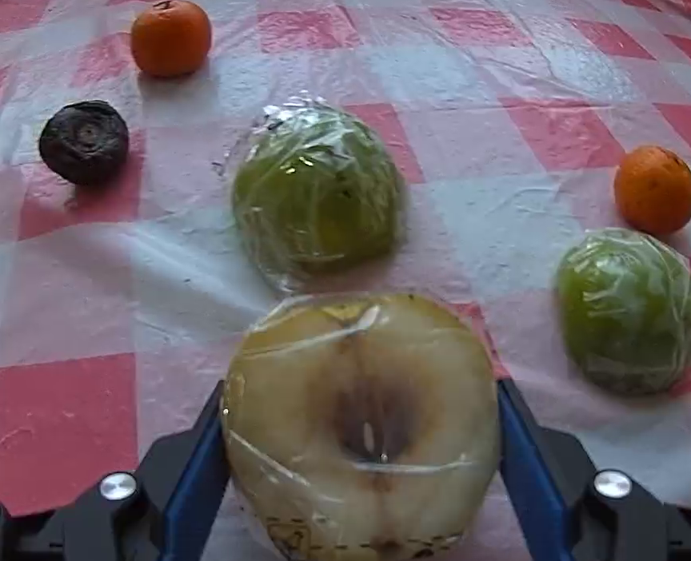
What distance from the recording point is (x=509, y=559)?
0.370 feet

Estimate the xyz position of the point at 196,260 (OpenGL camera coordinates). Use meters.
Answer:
(-0.052, 0.007, -0.166)

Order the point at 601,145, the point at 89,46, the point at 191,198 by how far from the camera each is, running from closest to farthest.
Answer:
1. the point at 191,198
2. the point at 601,145
3. the point at 89,46

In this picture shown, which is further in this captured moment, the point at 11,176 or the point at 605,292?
the point at 11,176

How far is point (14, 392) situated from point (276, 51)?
0.210m

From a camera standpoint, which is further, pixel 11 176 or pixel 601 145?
pixel 601 145

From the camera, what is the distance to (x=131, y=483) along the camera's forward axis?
75 millimetres

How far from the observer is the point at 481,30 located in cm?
27.7

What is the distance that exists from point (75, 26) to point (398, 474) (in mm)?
344

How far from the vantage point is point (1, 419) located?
128mm

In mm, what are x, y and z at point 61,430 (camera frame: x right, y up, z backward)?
(-87, -46, -129)

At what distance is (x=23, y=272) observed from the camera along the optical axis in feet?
0.524

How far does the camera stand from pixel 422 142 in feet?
0.676

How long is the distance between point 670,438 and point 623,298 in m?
0.053

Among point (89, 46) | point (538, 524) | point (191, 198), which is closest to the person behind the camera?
point (538, 524)

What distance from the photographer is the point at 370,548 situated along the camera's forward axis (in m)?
0.088

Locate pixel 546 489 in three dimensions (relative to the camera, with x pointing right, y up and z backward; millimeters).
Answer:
(35, -37, -75)

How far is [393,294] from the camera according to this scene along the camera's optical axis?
113 mm

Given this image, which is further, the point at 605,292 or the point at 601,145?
the point at 601,145

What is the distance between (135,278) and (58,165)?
0.059m

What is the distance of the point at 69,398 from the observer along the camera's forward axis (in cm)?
13.5

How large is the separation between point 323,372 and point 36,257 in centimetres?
13.3
